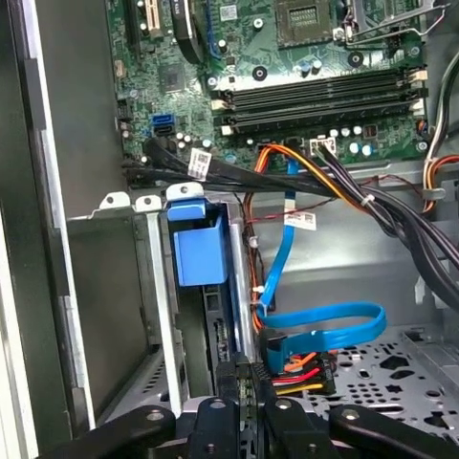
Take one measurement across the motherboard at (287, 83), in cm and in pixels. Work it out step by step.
Real span ≈ 24.5 cm
Opposite edges: (116, 83), (424, 83)
Apparent span = 424 − 116 = 308 px
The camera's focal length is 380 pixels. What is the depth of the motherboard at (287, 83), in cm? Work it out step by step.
Depth = focal length × real span ÷ apparent span = 380 × 24.5 ÷ 308 = 30.2 cm
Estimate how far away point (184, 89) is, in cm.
31.5
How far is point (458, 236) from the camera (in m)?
0.240
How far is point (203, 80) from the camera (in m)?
0.313
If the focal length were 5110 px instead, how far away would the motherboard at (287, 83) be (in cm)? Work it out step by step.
Depth = focal length × real span ÷ apparent span = 5110 × 24.5 ÷ 308 = 406.5 cm
